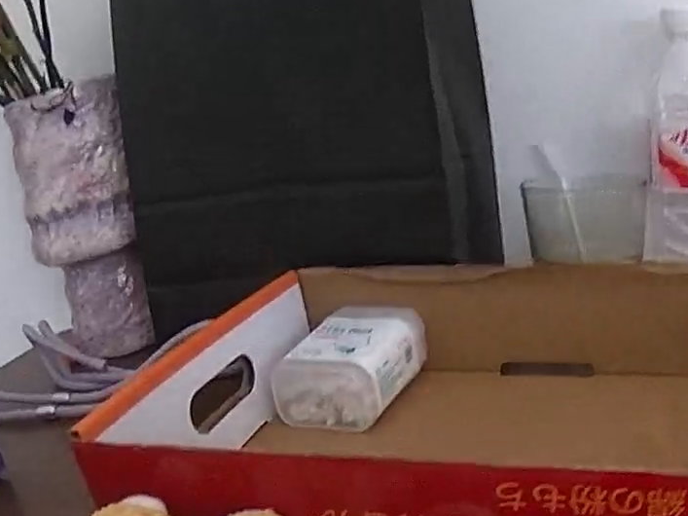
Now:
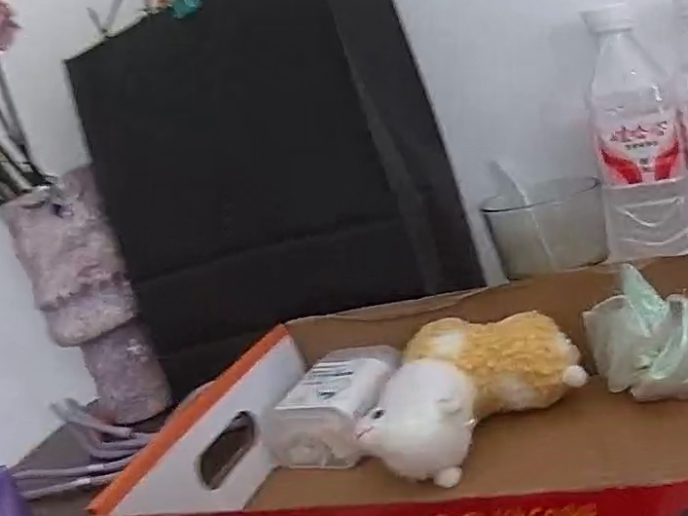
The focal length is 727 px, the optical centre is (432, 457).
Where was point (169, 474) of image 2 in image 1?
[157, 410]
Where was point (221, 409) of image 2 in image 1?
[218, 350]
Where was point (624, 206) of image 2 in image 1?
[670, 210]
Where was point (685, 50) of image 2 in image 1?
out of view
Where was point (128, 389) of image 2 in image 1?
[108, 321]
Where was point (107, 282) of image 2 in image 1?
[106, 203]
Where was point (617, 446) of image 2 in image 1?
[648, 448]
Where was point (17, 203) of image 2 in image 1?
[26, 104]
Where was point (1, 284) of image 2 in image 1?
out of view
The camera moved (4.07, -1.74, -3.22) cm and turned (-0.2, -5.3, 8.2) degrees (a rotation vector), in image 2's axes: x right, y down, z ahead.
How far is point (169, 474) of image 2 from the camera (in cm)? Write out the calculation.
Same point in image 1: (157, 410)
Lens distortion: too large to triangulate
Estimated depth ~ 37.3 cm
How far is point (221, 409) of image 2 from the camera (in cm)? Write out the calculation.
Same point in image 1: (218, 350)
Lens distortion: too large to triangulate
Estimated depth ~ 42.0 cm
